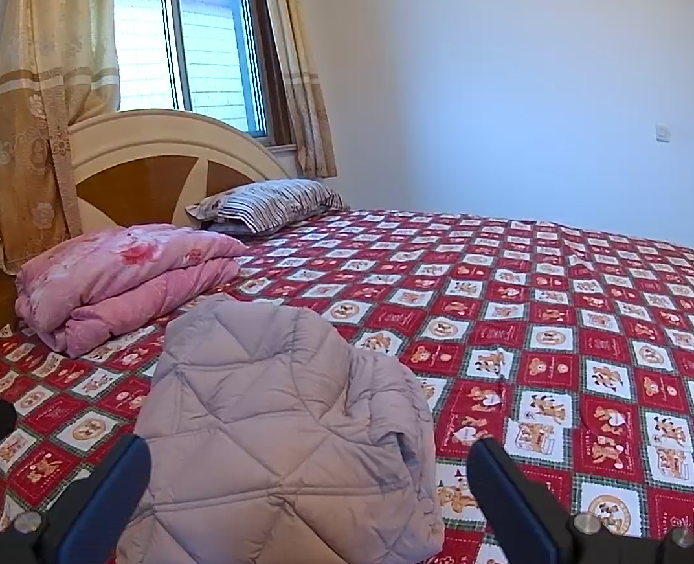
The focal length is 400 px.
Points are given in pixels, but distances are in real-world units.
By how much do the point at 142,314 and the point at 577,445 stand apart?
2.598 ft

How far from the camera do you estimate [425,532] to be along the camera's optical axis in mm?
236

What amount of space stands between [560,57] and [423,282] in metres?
1.843

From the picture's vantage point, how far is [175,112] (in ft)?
4.296

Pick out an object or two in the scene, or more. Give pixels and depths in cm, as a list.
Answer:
- folded pink floral quilt [122, 280]: 73.6 cm

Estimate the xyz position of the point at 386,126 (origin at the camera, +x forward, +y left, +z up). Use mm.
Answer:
(2278, -255, 944)

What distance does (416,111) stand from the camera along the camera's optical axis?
2.176 m

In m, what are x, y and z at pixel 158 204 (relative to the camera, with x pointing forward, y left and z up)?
(1.312, 0.672, 0.298)

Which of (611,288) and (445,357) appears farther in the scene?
(611,288)

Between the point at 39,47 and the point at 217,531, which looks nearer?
the point at 217,531

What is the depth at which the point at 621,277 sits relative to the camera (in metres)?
0.848

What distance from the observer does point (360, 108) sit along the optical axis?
2.289 metres

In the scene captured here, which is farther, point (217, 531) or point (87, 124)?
point (87, 124)

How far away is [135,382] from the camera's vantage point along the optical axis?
21.47 inches

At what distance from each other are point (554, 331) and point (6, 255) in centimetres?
131.4

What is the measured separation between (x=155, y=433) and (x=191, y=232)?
0.715 meters

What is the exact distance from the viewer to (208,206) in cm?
142.9

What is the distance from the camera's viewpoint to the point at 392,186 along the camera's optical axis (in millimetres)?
2401
